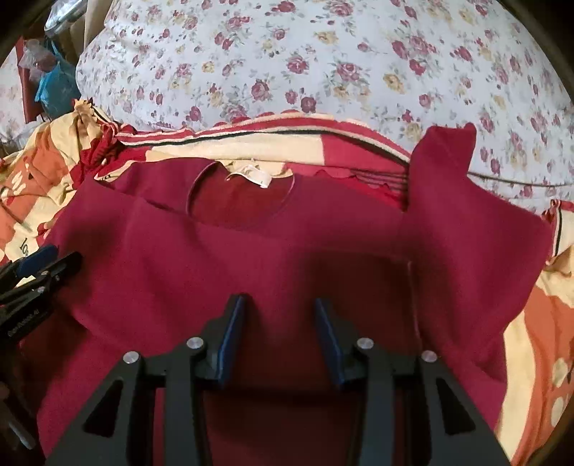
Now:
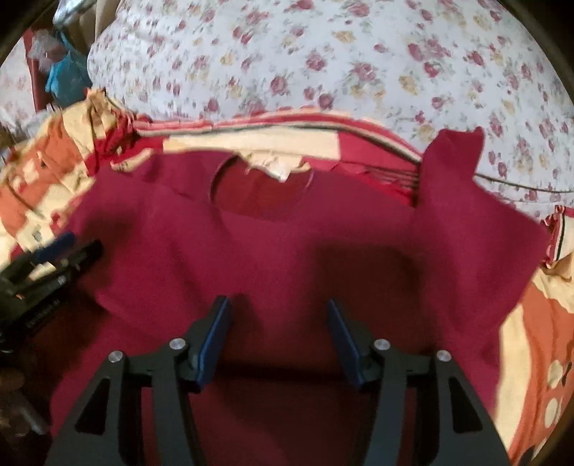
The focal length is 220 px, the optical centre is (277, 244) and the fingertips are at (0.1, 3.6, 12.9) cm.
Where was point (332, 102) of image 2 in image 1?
[314, 105]
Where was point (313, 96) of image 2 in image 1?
[295, 100]
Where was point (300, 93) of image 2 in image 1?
[281, 97]
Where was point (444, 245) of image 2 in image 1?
[440, 248]
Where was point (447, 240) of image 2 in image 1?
[444, 243]
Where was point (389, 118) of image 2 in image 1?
[374, 119]
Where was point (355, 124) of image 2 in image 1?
[339, 126]
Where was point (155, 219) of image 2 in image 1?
[133, 231]
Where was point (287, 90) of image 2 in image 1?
[268, 95]
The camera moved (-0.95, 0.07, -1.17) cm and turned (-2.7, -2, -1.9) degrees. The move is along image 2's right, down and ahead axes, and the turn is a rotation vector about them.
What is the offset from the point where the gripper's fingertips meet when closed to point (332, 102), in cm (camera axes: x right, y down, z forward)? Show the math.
Match in image 1: (314, 105)
Lens distortion: too large to triangulate
Depth by eye ~ 22.3 cm
Right of the camera ~ 6.7 cm
Down from the camera ~ -17.5 cm
Offset = (right, down, depth) - fingertips = (6.7, -17.5, 22.3) - (0.1, 3.6, 12.9) = (6.6, -21.1, 9.4) cm
Between the fingers? no
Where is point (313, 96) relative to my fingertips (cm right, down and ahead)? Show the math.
Match in image 1: (295, 100)
Lens distortion: too large to triangulate
Depth by eye ~ 22.8 cm
Right of the camera ~ 4.5 cm
Down from the camera ~ -18.5 cm
Offset = (right, down, depth) - fingertips = (4.5, -18.5, 22.8) - (0.1, 3.6, 12.9) = (4.4, -22.1, 9.9) cm
Between the fingers? no
